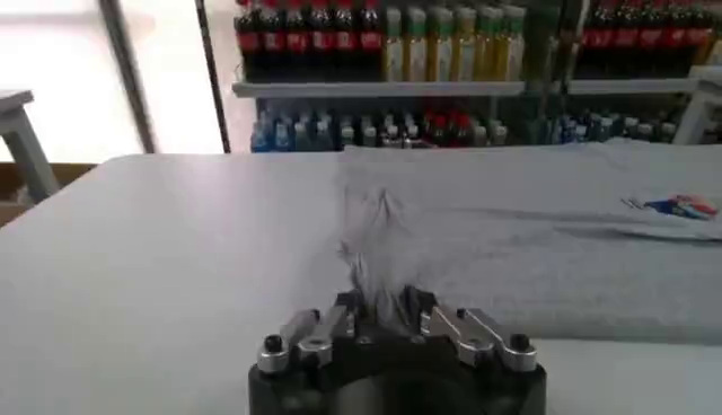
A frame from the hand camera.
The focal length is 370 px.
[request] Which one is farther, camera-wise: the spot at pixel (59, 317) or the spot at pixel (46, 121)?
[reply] The spot at pixel (46, 121).
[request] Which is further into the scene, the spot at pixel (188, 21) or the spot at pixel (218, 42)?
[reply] The spot at pixel (188, 21).
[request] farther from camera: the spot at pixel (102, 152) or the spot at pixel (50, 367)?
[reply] The spot at pixel (102, 152).
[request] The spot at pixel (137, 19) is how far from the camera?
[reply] 1.61 m.
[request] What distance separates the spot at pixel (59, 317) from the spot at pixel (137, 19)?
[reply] 1.86 m.
